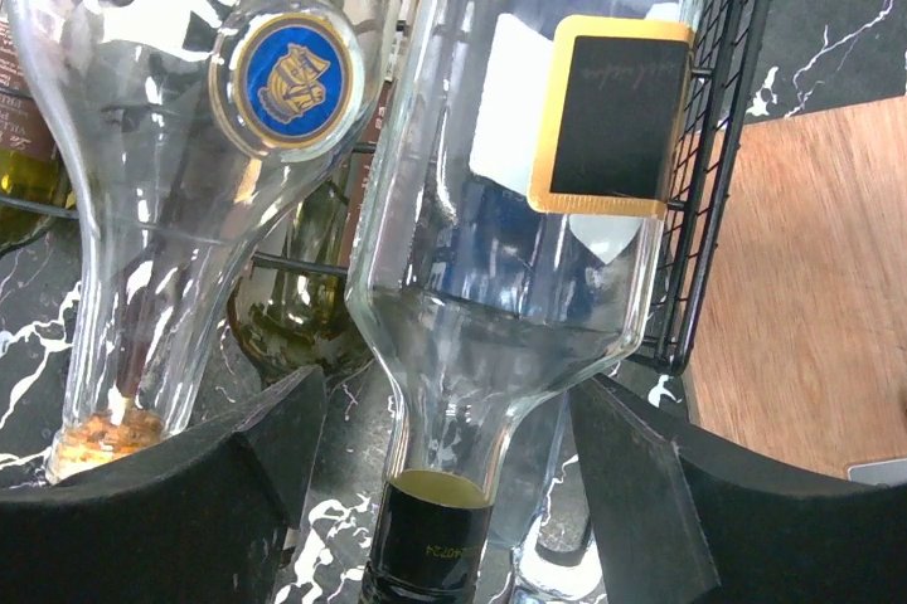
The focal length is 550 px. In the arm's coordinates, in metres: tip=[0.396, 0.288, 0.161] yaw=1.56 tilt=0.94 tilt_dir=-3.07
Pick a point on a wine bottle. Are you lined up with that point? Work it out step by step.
Wine bottle: at (501, 267)
Going straight down, the gripper lands at: (446, 377)
Gap right in the picture ≈ 0.016 m
Gap up in the picture ≈ 0.025 m
Picture right, in the arm's axes = (cos(yaw), sin(yaw)) = (cos(1.56), sin(1.56)) = (0.011, 1.000)
Picture up, in the arm's axes = (-sin(yaw), cos(yaw)) = (-1.000, 0.011)
Move = gap right × picture right + gap up × picture up = 0.016 × (0.011, 1.000) + 0.025 × (-1.000, 0.011) = (-0.025, 0.016) m
Target = tip + move = (0.396, 0.288) + (-0.025, 0.016) = (0.371, 0.304) m
Length of the move = √((-0.025)² + 0.016²) = 0.030 m
Lined up (within 0.02 m)? 0.030 ≥ 0.02, so no
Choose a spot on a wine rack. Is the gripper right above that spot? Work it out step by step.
Wine rack: at (724, 84)
Going straight down, the gripper lands at: (446, 377)
Gap right in the picture ≈ 0.080 m
Gap up in the picture ≈ 0.084 m
Picture right, in the arm's axes = (cos(yaw), sin(yaw)) = (cos(1.56), sin(1.56)) = (0.011, 1.000)
Picture up, in the arm's axes = (-sin(yaw), cos(yaw)) = (-1.000, 0.011)
Move = gap right × picture right + gap up × picture up = 0.080 × (0.011, 1.000) + 0.084 × (-1.000, 0.011) = (-0.083, 0.081) m
Target = tip + move = (0.396, 0.288) + (-0.083, 0.081) = (0.313, 0.369) m
Length of the move = √((-0.083)² + 0.081²) = 0.116 m
Lined up (within 0.02 m)? 0.116 ≥ 0.02, so no
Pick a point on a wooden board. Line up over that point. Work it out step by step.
Wooden board: at (839, 364)
Going straight down, the gripper lands at: (446, 377)
Gap right in the picture ≈ 0.176 m
Gap up in the picture ≈ -0.001 m
Picture right, in the arm's axes = (cos(yaw), sin(yaw)) = (cos(1.56), sin(1.56)) = (0.011, 1.000)
Picture up, in the arm's axes = (-sin(yaw), cos(yaw)) = (-1.000, 0.011)
Move = gap right × picture right + gap up × picture up = 0.176 × (0.011, 1.000) + (-0.001) × (-1.000, 0.011) = (0.003, 0.176) m
Target = tip + move = (0.396, 0.288) + (0.003, 0.176) = (0.399, 0.464) m
Length of the move = √(0.003² + 0.176²) = 0.176 m
Lined up before moving (within 0.02 m)? 0.176 ≥ 0.02, so no
